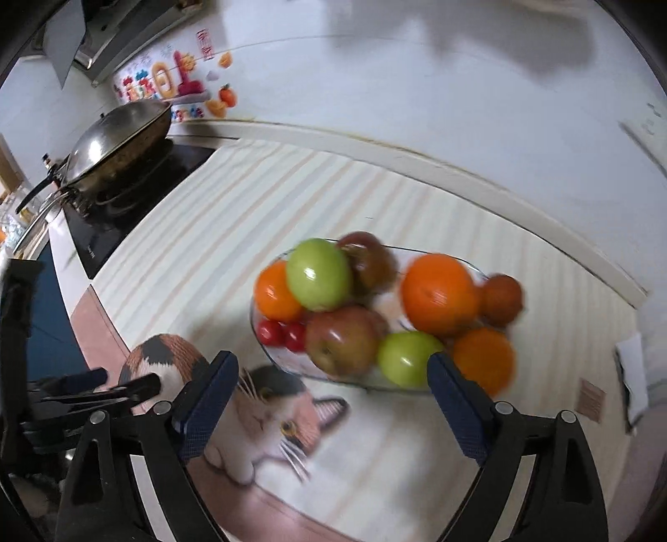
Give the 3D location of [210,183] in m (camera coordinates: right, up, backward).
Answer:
(-0.235, 0.171, -0.439)

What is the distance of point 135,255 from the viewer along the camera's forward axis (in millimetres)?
356

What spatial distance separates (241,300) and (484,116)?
15.94 inches

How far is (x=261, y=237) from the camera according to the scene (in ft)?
1.151

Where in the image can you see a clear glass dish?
[288, 367]

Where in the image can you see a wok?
(117, 141)

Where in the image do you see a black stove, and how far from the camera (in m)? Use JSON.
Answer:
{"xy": [121, 217], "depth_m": 0.421}

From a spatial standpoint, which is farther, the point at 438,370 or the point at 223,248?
the point at 223,248

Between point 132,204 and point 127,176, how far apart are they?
71 mm

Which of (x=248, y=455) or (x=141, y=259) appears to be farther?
(x=141, y=259)

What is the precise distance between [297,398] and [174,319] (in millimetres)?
191

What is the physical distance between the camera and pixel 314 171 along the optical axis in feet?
1.401

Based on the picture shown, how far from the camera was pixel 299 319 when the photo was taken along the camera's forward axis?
0.788 feet

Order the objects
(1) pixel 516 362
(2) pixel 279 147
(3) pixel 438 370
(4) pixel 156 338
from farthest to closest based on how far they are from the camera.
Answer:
(2) pixel 279 147, (4) pixel 156 338, (1) pixel 516 362, (3) pixel 438 370

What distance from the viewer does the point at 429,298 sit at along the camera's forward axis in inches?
8.08

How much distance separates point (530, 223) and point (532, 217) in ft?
0.042

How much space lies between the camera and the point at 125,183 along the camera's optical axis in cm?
38.4

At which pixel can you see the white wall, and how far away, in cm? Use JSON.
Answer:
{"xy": [417, 83], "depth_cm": 27.9}

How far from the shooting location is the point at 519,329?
0.827ft

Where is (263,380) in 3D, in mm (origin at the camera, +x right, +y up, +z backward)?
(-73, -112, -245)

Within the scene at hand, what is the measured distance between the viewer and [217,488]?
17.5 centimetres
